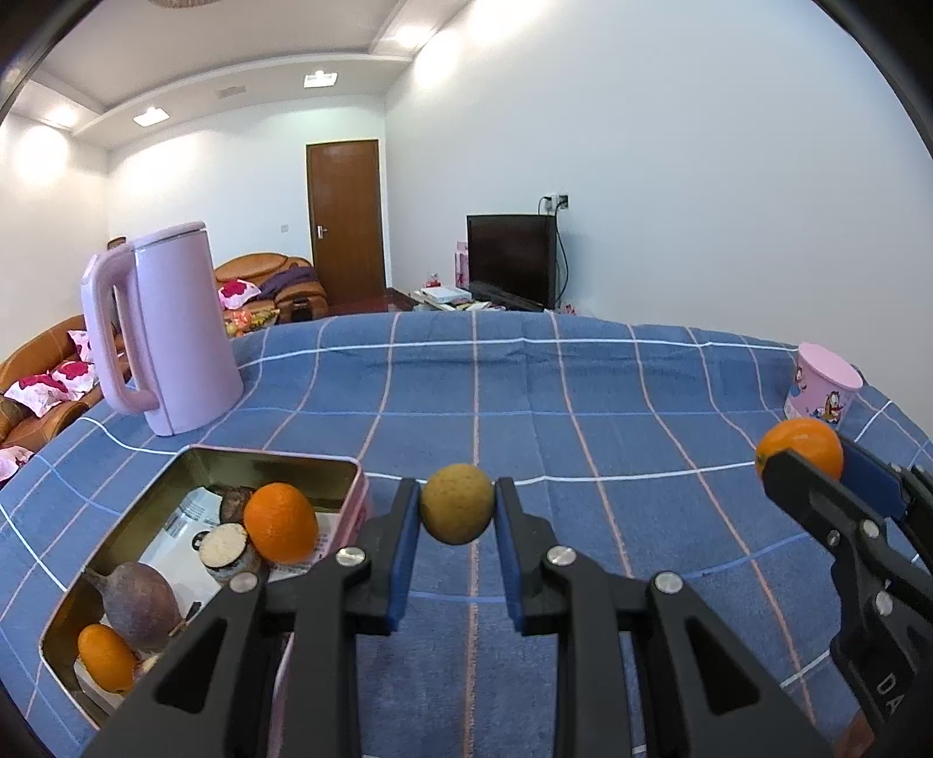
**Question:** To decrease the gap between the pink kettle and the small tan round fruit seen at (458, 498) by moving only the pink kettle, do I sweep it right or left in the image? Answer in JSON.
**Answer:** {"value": "right"}

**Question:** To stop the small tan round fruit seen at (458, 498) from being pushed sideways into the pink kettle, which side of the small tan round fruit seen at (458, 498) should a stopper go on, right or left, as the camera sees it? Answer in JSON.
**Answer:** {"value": "left"}

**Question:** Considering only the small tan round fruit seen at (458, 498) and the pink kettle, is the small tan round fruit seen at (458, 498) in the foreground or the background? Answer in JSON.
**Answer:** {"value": "the foreground"}

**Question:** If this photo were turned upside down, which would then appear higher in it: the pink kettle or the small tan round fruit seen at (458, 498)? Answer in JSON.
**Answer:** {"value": "the small tan round fruit"}

